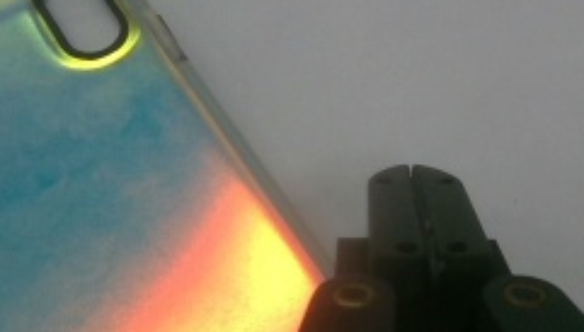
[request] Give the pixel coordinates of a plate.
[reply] no plate in view
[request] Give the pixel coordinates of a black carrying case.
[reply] black carrying case not visible
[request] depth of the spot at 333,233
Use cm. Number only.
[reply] 10.3
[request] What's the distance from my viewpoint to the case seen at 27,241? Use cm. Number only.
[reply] 8.9
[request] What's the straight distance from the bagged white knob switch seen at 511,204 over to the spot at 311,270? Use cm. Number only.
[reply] no bagged white knob switch in view
